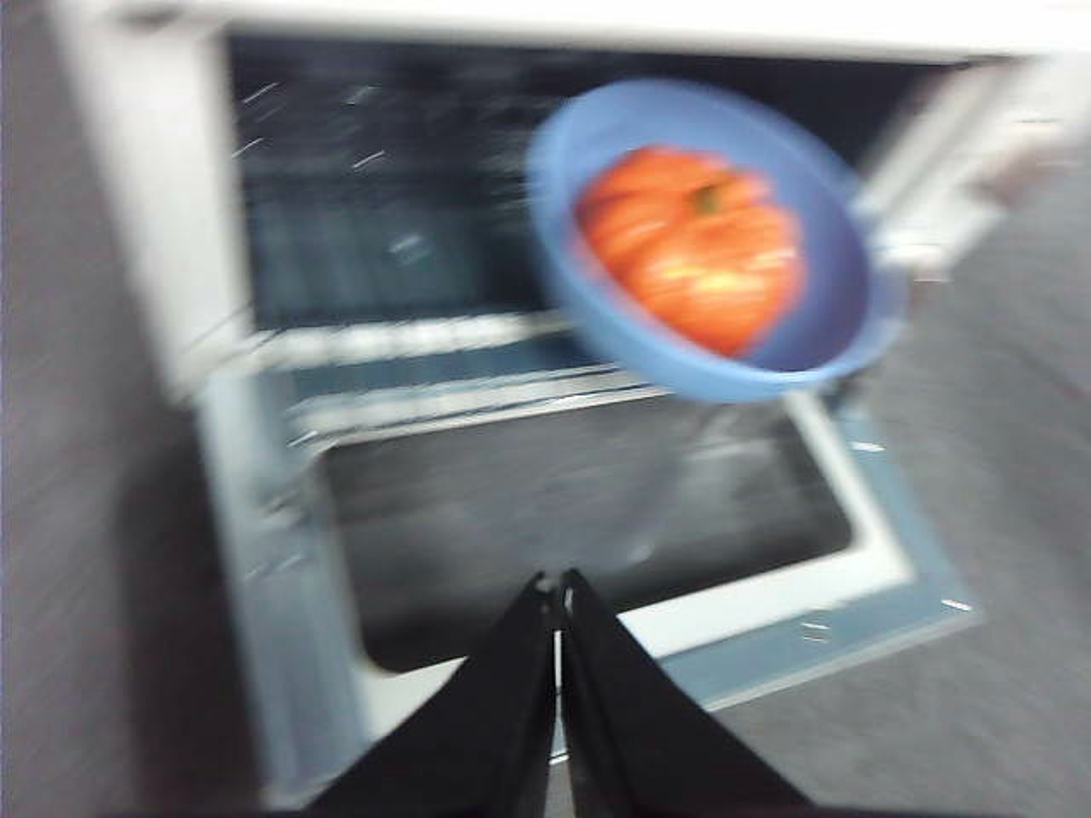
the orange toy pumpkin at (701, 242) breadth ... 3 in
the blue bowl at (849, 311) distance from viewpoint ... 11 in
